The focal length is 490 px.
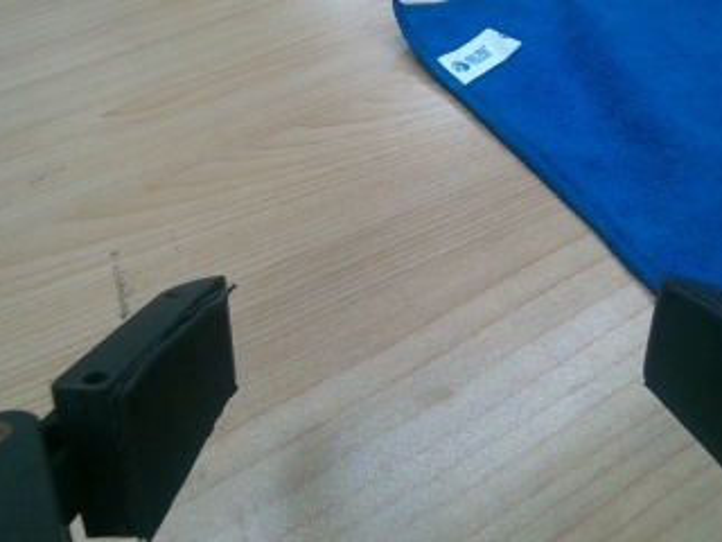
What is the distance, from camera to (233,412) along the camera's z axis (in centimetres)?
13.8

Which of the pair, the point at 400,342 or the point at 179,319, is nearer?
the point at 179,319

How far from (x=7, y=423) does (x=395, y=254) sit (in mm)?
116

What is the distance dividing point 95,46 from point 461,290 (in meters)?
0.228

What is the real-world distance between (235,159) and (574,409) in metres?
0.150

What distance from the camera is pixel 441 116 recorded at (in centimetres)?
19.7

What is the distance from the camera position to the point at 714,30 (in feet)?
0.681

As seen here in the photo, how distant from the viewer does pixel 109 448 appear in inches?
2.52

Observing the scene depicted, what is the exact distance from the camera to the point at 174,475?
0.076 meters

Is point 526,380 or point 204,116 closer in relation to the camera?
point 526,380

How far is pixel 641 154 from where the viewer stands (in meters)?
0.172

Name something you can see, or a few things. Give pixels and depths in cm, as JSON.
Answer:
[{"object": "small white label", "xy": [477, 55], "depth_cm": 21.3}]

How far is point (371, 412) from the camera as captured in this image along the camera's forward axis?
0.134 metres

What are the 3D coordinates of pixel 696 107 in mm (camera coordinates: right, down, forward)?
(130, -64, 182)

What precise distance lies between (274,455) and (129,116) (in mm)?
165

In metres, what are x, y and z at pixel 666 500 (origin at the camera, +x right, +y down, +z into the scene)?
(0.074, 0.055, 0.113)

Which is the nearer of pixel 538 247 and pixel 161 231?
pixel 538 247

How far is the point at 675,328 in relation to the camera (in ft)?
0.278
